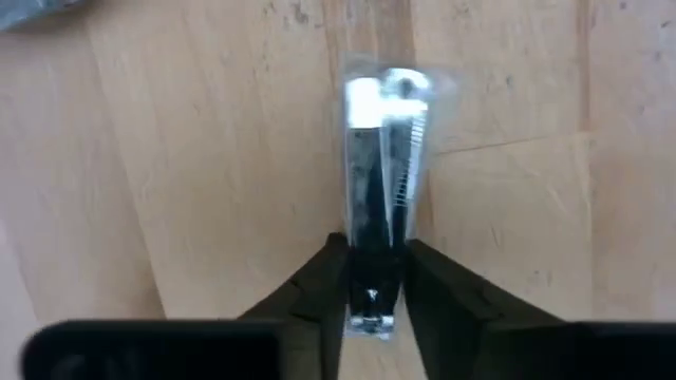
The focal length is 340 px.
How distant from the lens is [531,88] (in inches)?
3.42

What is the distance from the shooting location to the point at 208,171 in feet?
0.29

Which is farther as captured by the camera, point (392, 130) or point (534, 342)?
point (392, 130)

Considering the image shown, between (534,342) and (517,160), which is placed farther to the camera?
(517,160)

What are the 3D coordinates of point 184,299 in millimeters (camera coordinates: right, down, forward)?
(-45, 31, 98)

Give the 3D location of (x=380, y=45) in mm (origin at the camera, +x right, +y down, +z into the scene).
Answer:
(10, -35, 83)

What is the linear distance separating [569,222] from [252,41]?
0.10m

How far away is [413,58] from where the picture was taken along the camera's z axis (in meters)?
0.08

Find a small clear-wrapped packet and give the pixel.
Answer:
(377, 201)

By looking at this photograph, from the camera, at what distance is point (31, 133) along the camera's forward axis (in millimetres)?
85

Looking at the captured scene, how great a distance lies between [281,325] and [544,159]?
0.284ft

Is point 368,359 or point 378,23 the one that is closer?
point 378,23

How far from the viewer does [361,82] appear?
0.08 metres

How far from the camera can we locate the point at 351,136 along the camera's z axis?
3.40 inches

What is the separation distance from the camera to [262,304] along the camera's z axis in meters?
0.06

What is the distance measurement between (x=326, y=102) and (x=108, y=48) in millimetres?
54

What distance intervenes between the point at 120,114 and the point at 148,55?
16 millimetres

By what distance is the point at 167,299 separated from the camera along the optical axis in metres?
0.10
